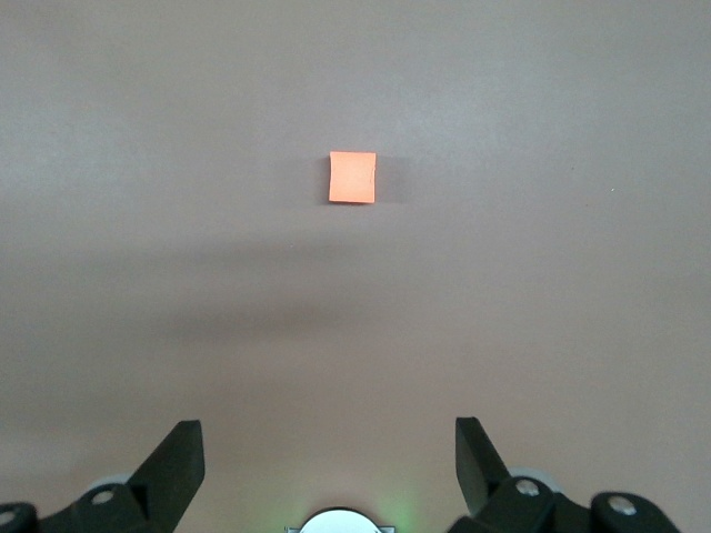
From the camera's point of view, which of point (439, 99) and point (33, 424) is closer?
point (439, 99)

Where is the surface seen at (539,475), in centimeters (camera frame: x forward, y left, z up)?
(68.2, -29.0, -33.2)

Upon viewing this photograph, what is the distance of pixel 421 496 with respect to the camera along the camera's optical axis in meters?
0.71

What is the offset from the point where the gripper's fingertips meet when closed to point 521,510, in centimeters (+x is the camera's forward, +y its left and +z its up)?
(-6.8, -4.8, 0.5)

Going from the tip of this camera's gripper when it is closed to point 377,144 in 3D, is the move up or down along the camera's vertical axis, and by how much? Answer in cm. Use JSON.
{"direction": "up", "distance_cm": 23.1}

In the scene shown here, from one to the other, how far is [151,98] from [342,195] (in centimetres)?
30.2

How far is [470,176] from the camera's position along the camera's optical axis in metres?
0.60

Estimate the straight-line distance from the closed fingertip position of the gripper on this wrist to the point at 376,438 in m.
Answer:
0.57

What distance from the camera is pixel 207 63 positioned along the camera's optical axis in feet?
1.90

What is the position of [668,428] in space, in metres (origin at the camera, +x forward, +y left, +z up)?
(0.676, -0.492, -0.254)

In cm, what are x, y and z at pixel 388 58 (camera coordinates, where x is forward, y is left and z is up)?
(57.3, -4.0, 28.1)

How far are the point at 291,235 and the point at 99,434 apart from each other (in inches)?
18.29

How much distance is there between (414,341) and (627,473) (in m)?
0.42

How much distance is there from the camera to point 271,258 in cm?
63.5

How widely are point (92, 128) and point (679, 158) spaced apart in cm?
82.1

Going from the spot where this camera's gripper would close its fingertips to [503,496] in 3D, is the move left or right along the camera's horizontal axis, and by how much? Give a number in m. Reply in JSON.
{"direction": "right", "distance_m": 0.046}

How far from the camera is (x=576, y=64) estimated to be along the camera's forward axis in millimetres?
568

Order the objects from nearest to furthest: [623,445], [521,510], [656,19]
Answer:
[521,510] → [656,19] → [623,445]

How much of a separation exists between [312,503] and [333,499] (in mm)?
37

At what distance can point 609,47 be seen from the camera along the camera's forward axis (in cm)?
56.3

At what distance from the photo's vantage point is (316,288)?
64.3 centimetres

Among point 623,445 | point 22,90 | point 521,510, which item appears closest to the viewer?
point 521,510

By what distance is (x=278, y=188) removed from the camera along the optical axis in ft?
2.01

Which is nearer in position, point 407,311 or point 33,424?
point 407,311

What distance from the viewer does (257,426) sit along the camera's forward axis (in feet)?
2.27

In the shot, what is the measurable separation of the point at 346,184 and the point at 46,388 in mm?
584
